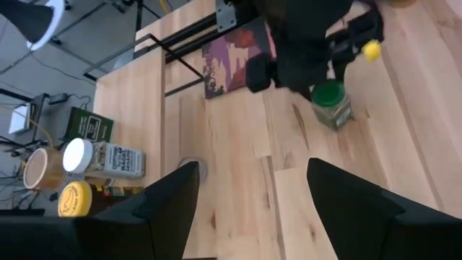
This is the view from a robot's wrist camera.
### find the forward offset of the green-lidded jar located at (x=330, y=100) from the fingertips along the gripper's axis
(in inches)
Still 9 inches.

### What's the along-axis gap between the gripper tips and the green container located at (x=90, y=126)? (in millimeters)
About 297 millimeters, forward only.

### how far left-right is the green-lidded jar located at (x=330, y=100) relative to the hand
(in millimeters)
It's 129 millimeters right.

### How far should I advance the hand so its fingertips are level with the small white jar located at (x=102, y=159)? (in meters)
Around 0.19 meters to go.

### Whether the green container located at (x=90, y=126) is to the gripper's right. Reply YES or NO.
NO.

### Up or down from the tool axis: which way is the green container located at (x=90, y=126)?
In the gripper's frame, pointing straight at the green container located at (x=90, y=126) requires the gripper to move down.

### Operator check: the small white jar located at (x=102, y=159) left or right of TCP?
It's left for the small white jar located at (x=102, y=159).

